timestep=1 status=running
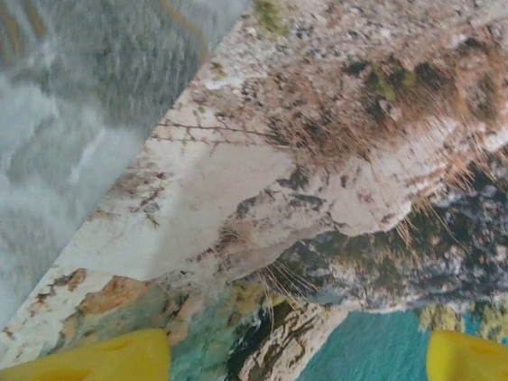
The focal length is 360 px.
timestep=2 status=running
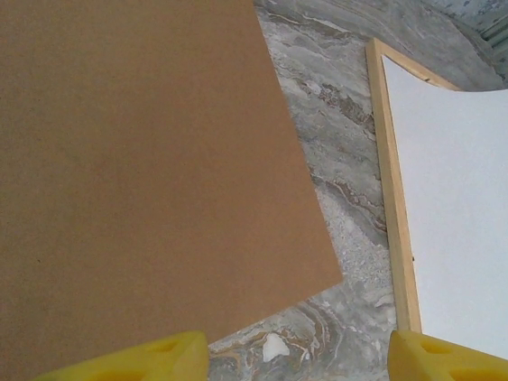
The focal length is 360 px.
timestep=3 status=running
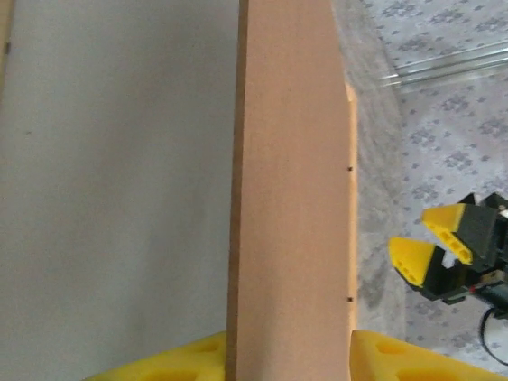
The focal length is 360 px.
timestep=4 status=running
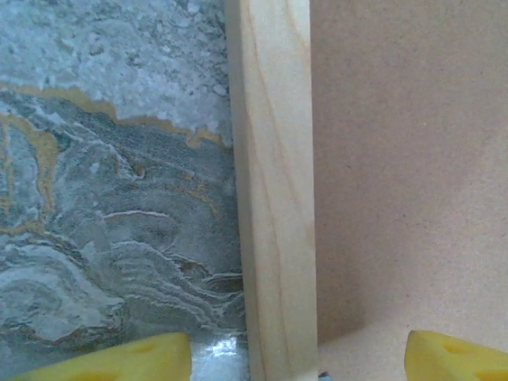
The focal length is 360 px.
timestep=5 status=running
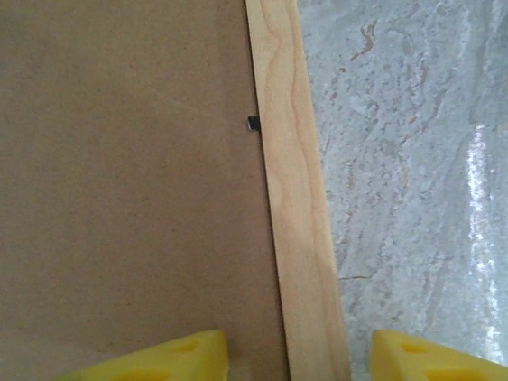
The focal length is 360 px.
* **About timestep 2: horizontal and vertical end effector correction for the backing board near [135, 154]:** left by 0.101 m, up by 0.013 m
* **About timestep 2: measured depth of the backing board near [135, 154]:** 0.219 m
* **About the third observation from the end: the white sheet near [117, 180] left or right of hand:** left
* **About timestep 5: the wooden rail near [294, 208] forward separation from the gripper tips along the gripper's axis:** 0.025 m
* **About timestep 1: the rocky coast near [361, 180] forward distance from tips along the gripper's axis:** 0.041 m
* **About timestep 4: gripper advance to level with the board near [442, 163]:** 0.041 m
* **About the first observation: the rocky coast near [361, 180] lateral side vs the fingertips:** right
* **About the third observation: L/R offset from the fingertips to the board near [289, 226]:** left by 0.003 m
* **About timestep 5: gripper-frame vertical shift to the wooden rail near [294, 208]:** up by 0.030 m
